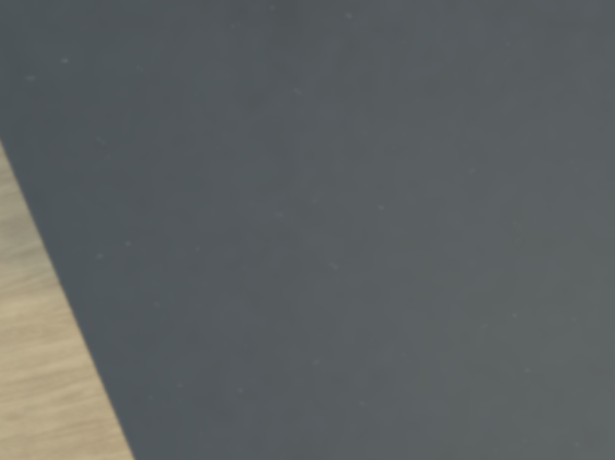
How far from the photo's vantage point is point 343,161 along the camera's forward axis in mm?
530

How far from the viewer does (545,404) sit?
0.671 m

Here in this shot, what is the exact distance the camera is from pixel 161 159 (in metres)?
0.509

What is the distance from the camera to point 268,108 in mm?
503

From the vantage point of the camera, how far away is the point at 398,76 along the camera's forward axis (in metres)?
0.505

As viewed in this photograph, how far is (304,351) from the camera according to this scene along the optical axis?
0.609 meters

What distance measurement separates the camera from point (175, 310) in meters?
0.572

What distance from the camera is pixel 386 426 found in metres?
0.661

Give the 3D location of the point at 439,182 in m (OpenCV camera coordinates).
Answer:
(0.104, -0.038, 0.549)

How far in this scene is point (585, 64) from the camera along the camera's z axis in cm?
52.0

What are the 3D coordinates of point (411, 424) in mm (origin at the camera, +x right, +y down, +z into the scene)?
(99, 188, 664)
